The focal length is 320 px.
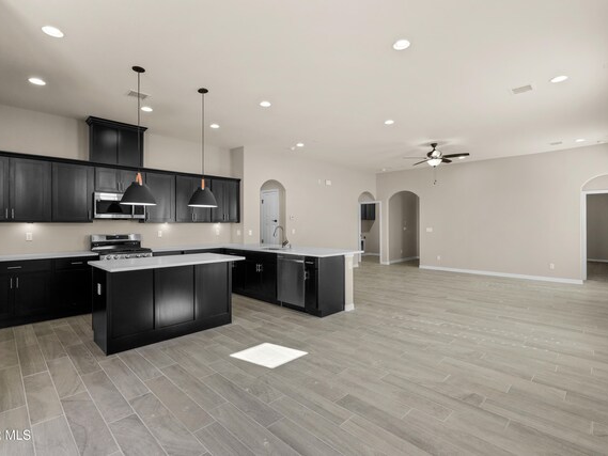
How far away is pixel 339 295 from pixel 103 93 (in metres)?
4.30

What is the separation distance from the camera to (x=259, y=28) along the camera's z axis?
2832 mm

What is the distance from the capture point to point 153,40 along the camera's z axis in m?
2.97

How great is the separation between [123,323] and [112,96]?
9.75 ft

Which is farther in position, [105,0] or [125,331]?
[125,331]

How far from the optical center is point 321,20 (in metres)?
2.73

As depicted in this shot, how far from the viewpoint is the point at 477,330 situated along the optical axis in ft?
13.6

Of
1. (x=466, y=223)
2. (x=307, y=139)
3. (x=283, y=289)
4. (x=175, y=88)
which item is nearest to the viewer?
(x=175, y=88)

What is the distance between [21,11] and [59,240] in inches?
140

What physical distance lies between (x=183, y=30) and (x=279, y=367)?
3.20 metres

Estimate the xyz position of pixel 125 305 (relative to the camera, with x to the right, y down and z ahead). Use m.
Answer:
(-1.93, 0.84, 3.43)

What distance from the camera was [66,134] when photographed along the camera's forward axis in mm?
5141

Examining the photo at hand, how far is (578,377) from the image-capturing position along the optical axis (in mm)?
2905

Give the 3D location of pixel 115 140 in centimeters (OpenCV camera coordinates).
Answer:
(-316, -147, 534)

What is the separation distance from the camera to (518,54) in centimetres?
332

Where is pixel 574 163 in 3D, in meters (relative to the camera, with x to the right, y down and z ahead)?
(6.07, -1.44, 7.33)

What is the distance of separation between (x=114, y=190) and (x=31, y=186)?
1.07 m

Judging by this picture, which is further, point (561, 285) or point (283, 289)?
point (561, 285)

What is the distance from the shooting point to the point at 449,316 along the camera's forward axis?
15.5 feet

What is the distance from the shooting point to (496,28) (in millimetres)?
2865

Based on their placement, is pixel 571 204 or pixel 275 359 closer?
pixel 275 359

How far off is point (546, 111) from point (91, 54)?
6.11m

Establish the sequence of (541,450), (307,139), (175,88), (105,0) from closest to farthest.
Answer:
(541,450) < (105,0) < (175,88) < (307,139)
